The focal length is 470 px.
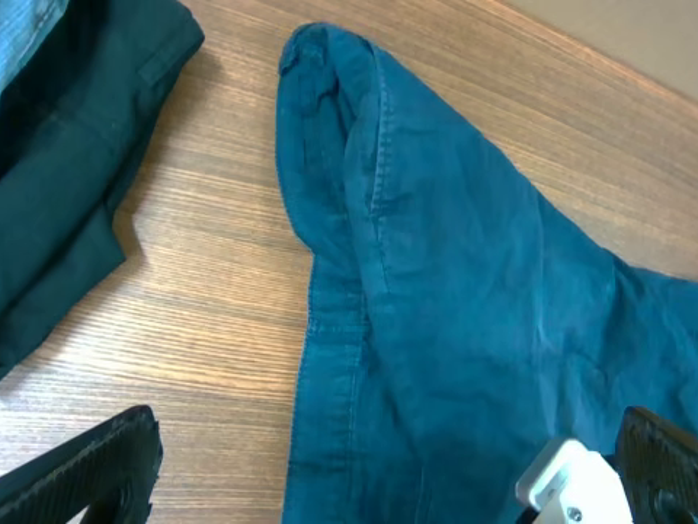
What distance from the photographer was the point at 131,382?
0.300 m

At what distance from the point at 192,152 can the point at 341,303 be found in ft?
0.473

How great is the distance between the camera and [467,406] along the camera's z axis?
0.331 meters

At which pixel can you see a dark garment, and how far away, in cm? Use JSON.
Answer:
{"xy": [28, 220], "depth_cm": 25.8}

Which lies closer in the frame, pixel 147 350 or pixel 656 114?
pixel 147 350

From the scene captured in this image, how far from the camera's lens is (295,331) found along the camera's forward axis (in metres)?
0.334

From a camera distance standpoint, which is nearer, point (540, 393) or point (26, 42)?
point (26, 42)

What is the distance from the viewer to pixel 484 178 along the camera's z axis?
351 millimetres

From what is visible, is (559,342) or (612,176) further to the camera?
(612,176)

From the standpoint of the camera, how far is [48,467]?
72mm

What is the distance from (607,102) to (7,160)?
496 mm

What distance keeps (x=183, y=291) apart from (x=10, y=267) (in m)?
0.091

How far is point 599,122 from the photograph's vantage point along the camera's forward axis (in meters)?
0.451

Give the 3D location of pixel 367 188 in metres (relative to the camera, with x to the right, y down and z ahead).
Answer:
(0.013, -0.050, 0.321)

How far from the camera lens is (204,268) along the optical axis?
0.322 meters

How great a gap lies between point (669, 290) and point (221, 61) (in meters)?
0.439

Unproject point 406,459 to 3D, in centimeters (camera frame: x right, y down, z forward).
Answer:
(4.0, 13.7, 32.4)

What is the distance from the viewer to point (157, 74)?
287mm
